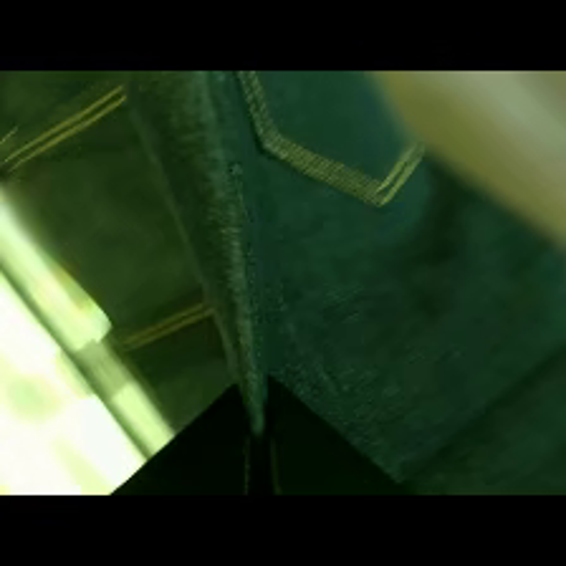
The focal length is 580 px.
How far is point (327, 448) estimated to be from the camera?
143mm

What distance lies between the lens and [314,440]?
14.8cm
